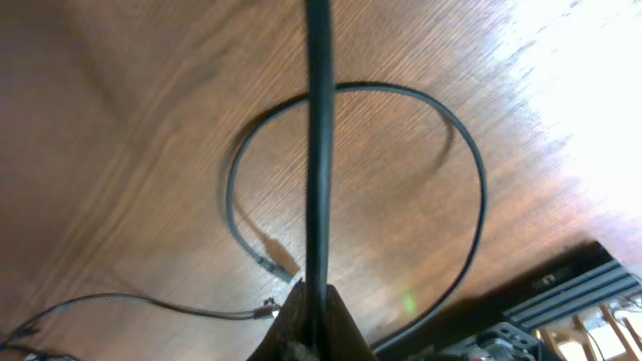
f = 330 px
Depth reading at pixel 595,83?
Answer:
18.8cm from the camera.
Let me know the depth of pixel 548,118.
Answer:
Maybe 20.2cm.
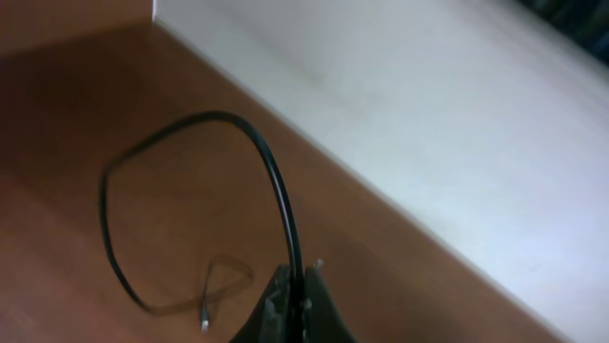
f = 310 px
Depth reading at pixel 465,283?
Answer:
67.3cm from the camera.
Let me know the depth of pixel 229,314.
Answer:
Maybe 43.0cm.
